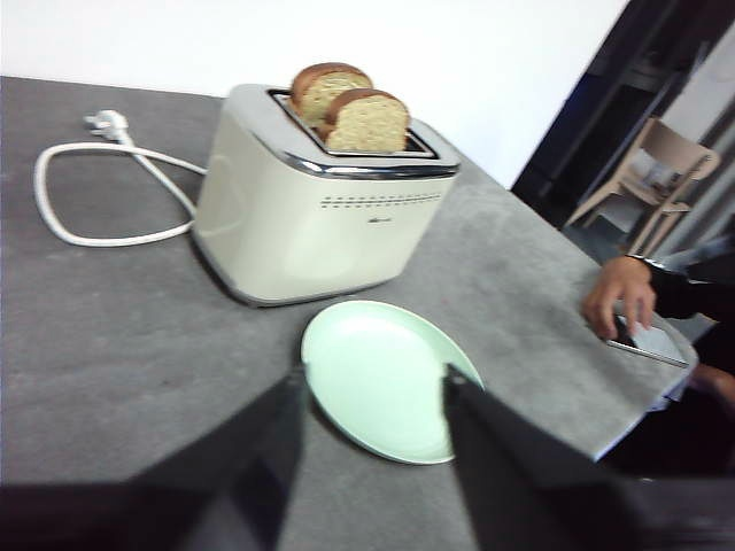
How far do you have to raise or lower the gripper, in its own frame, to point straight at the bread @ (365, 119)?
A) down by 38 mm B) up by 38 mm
B) up by 38 mm
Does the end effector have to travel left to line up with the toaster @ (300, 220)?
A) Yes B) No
A) Yes
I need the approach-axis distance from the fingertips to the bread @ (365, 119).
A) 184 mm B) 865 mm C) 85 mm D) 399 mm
D) 399 mm
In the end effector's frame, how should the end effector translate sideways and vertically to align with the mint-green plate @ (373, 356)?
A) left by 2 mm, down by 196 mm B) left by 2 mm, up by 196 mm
A) left by 2 mm, down by 196 mm
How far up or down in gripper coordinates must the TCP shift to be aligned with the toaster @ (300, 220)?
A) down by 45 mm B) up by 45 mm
A) down by 45 mm
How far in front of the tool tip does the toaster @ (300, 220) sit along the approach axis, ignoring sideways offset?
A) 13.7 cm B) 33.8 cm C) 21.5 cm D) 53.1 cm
B) 33.8 cm
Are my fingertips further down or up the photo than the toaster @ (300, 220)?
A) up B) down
B) down
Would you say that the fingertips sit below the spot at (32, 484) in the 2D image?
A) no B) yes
A) no
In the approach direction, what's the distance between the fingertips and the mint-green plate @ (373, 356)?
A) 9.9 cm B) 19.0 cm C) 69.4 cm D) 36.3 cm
D) 36.3 cm
